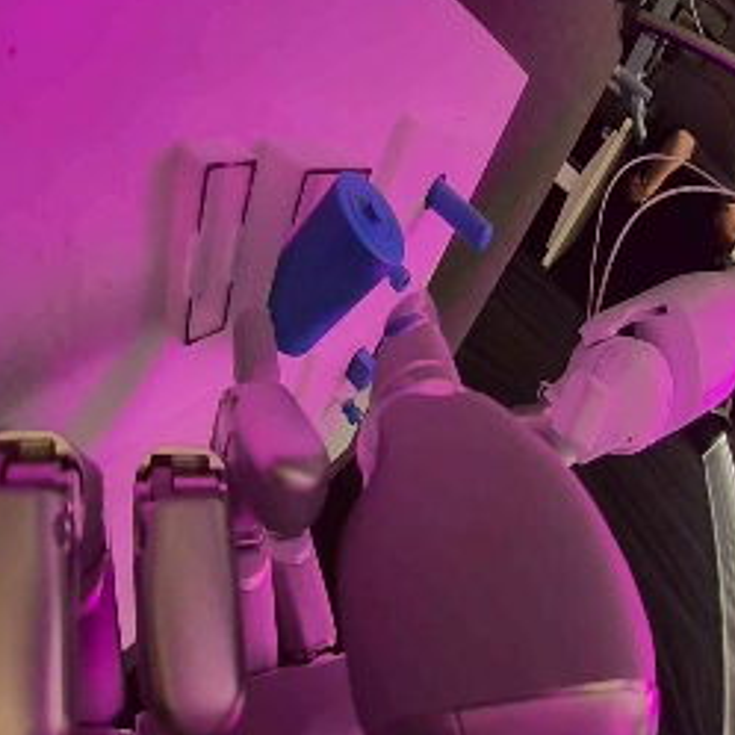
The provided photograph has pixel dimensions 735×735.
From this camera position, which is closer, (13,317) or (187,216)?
(13,317)

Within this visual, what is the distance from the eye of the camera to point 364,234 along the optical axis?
5.04 inches

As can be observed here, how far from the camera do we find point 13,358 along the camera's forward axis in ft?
0.28

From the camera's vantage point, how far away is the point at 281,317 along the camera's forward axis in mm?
150

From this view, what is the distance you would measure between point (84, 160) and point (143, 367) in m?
0.07

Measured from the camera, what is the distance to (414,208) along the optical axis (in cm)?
24.2

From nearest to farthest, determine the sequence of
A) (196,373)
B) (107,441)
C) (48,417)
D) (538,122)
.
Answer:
(48,417) → (107,441) → (196,373) → (538,122)

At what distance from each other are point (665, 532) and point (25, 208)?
7.201ft

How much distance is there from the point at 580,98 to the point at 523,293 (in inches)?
65.38

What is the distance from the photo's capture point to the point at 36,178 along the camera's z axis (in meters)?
0.07

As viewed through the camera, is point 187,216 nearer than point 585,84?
Yes

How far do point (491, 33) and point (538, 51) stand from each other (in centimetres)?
10.4

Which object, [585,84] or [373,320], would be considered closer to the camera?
[373,320]

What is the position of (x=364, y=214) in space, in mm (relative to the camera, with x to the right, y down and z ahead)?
(-1, -42, 132)

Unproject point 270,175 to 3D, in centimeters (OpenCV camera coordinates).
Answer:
(-3.0, -4.9, 11.9)

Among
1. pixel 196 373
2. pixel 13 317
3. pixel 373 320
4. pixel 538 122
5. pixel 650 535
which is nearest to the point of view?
pixel 13 317

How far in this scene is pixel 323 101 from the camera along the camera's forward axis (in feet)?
0.45

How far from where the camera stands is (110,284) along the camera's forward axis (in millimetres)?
105

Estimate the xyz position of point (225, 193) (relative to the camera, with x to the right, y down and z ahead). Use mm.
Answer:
(-41, -42, 110)

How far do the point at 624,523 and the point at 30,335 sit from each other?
183.4cm

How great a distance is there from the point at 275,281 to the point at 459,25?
0.14m

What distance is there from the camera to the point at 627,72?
99.4cm

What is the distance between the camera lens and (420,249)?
0.29 m
